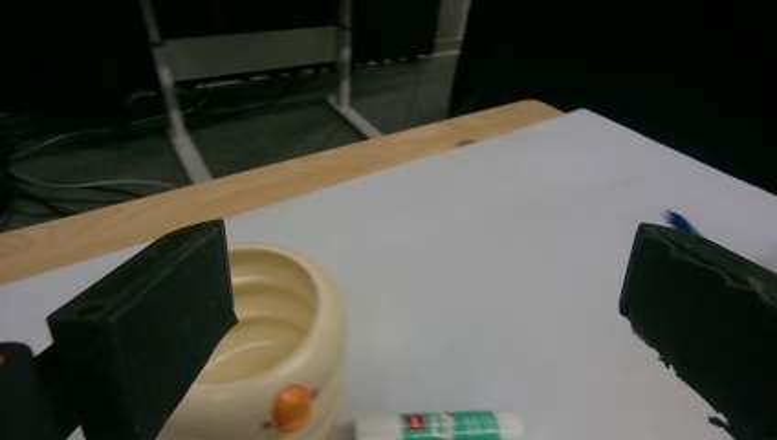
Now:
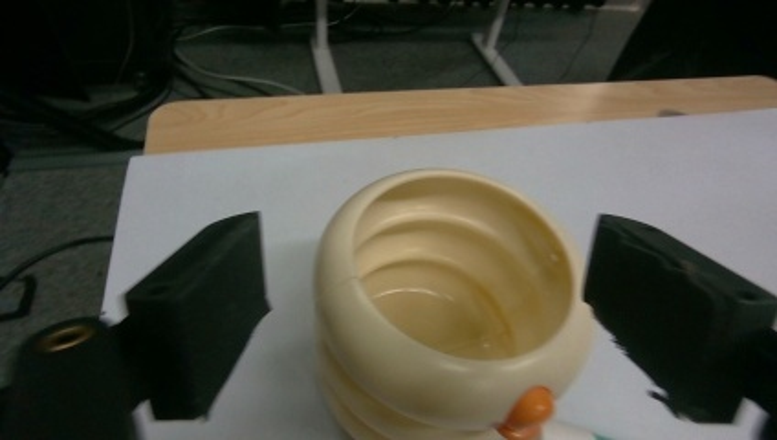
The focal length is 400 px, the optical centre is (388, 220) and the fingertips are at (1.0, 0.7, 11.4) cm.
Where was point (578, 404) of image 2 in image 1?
[380, 395]
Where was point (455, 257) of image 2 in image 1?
[270, 309]
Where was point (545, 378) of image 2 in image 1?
[298, 376]
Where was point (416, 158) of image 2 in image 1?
[249, 231]
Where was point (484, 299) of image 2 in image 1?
[300, 334]
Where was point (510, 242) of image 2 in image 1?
[293, 286]
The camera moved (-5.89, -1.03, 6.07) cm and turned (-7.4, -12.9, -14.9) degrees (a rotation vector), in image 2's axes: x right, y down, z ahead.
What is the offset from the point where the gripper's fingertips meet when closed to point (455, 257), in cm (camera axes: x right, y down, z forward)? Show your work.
Match in image 1: (270, 309)
Lens distortion: small
Corrected for the turn = (270, 309) rotated by (7.4, 12.9, 14.9) degrees = (352, 234)
Shift in x = 352 - 455 = -103 px
Pixels from centre = 352 - 388 = -36 px
Depth = (focal length * move right - pixels from centre * move ahead) / shift = (400 * (-5.89) - (-36) * 6.07) / (-103) = (-2356 - (-218.52)) / (-103) = -2137.48 / (-103) = 20.8 cm
Right of the camera = (x - centre x) * depth / focal length = (455 - 388) * 20.8 / 400 = 3.5 cm
Down from the camera = (y - centre y) * depth / focal length = (257 - 220) * 20.8 / 400 = 1.9 cm
Offset = (right, down, depth) - fingertips = (3.5, 1.9, 20.8) - (1.0, 0.7, 11.4) = (2.5, 1.2, 9.4) cm
Between the fingers? no
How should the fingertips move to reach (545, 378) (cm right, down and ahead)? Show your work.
Match in image 1: (298, 376)
Lens distortion: small
Corrected for the turn = (298, 376) rotated by (7.4, 12.9, 14.9) degrees = (362, 301)
Shift in x = 362 - 545 = -183 px
Pixels from centre = 362 - 388 = -26 px
Depth = (focal length * move right - pixels from centre * move ahead) / shift = (400 * (-5.89) - (-26) * 6.07) / (-183) = (-2356 - (-157.82)) / (-183) = -2198.18 / (-183) = 12.0 cm
Right of the camera = (x - centre x) * depth / focal length = (545 - 388) * 12.0 / 400 = 4.7 cm
Down from the camera = (y - centre y) * depth / focal length = (378 - 220) * 12.0 / 400 = 4.7 cm
Offset = (right, down, depth) - fingertips = (4.7, 4.7, 12.0) - (1.0, 0.7, 11.4) = (3.7, 4.0, 0.6) cm
Between the fingers? no
